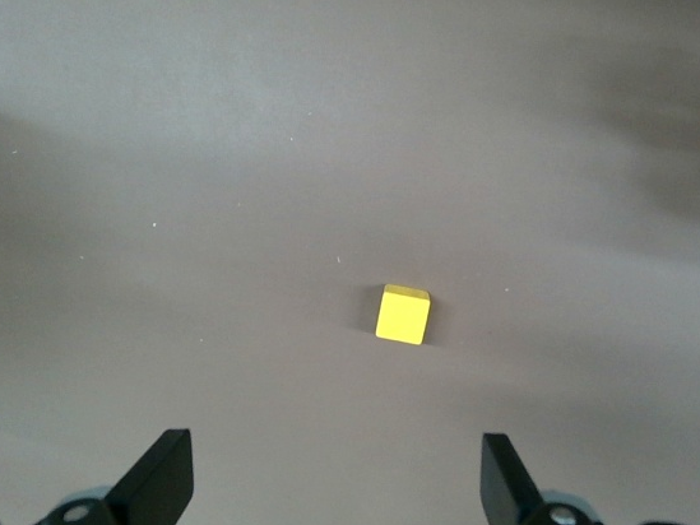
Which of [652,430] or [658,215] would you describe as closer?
[658,215]

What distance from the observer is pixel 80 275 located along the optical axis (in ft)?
2.01

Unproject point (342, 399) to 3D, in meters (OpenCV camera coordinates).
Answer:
(-0.009, 0.164, 0.589)

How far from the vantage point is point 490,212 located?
530mm

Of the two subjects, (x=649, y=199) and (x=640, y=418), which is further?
(x=640, y=418)

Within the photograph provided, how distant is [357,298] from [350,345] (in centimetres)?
5.8

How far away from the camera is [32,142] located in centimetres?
59.6

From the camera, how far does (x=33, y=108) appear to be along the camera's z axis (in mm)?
589

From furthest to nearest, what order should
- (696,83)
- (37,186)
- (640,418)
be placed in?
1. (37,186)
2. (640,418)
3. (696,83)

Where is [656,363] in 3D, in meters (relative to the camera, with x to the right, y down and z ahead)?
(0.340, 0.113, 0.528)

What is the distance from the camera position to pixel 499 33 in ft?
1.64

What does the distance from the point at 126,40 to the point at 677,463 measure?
2.581 feet

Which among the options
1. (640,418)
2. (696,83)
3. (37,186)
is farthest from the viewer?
(37,186)

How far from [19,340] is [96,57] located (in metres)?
0.36

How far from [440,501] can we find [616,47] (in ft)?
1.79

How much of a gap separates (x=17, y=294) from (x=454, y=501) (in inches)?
23.52

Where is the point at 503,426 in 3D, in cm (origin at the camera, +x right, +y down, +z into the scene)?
(17.9, 19.1, 56.5)

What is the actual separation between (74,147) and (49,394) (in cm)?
31.7

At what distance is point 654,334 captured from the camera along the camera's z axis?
0.52 meters

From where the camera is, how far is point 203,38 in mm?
547

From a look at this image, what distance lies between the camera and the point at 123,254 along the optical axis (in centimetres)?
60.1

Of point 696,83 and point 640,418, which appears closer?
point 696,83

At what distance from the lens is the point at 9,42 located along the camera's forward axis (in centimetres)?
58.0
